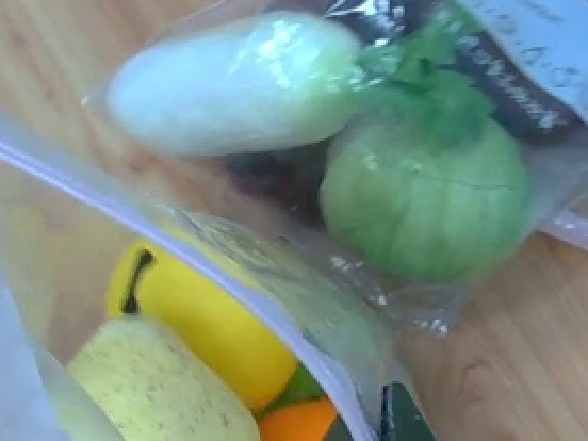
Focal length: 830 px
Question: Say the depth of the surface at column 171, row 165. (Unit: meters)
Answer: 0.457 m, roughly.

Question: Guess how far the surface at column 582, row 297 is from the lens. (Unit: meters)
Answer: It's roughly 0.423 m from the lens.

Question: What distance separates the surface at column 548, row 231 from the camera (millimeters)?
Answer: The camera is 419 mm from the surface at column 548, row 231.

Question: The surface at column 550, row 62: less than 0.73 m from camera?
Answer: Yes

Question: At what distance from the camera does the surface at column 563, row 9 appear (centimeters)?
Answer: About 35.7 cm.

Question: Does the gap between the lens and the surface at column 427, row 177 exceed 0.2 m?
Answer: Yes

